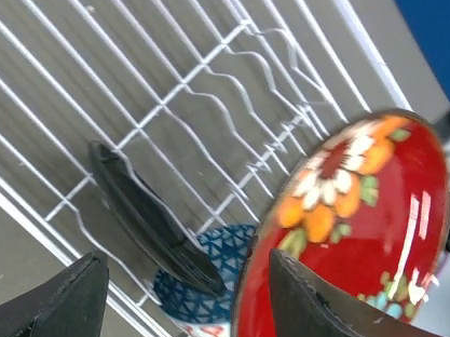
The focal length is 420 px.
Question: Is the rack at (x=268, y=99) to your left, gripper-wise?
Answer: Nope.

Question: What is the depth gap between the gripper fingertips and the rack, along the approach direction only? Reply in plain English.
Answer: 11.6 inches or so.

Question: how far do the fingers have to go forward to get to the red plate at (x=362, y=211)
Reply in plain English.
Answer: 2.0 inches from the fingertips.

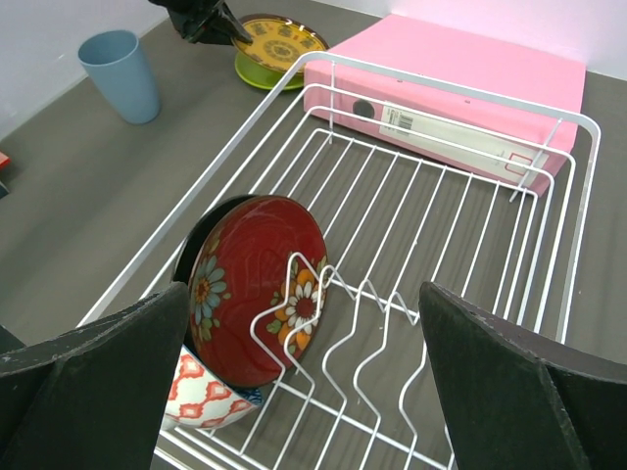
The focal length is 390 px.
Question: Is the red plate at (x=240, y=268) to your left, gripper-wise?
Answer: Yep.

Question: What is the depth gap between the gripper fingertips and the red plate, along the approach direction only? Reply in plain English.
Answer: 3.8 inches or so.

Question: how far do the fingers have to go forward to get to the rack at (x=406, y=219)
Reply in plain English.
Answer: 8.5 inches from the fingertips.

